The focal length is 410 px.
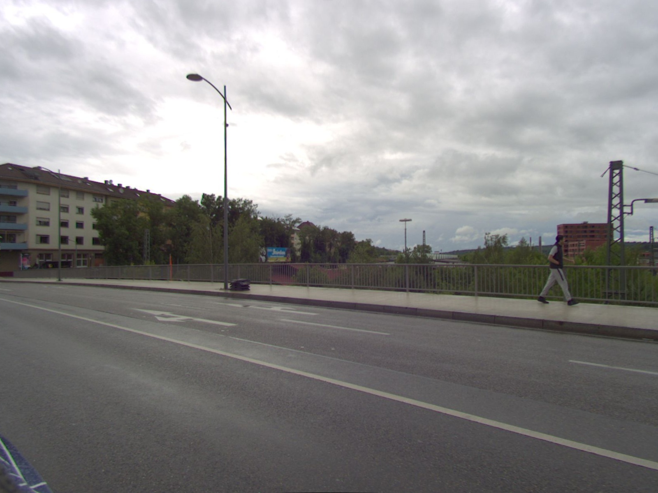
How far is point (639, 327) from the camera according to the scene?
765 cm

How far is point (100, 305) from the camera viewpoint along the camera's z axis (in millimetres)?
12661

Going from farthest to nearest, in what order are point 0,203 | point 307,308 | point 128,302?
point 0,203, point 128,302, point 307,308

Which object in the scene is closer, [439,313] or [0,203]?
[439,313]

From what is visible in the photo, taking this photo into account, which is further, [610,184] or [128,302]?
[610,184]

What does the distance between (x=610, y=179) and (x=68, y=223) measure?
8760 cm

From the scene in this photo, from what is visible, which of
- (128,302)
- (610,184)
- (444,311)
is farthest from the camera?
(610,184)

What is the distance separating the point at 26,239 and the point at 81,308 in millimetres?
75013

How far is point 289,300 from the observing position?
13871 mm

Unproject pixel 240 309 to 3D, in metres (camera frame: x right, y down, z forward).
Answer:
(-2.45, 1.70, 11.42)

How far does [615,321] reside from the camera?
7950 mm

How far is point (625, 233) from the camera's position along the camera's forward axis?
16099 mm

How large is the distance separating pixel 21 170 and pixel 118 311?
8190cm

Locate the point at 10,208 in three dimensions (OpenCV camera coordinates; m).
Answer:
(-53.06, -6.09, 68.46)

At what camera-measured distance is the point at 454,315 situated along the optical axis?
9963 millimetres

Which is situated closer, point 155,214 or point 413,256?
point 413,256

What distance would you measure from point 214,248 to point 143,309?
985 inches

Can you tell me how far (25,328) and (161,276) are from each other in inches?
729

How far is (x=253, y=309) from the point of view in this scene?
1159 cm

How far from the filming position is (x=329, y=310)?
11.4 m

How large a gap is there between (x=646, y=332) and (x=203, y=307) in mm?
10548

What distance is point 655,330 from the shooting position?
7494 millimetres

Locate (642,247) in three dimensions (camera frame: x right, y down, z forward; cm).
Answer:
(5054, 21, 6593)
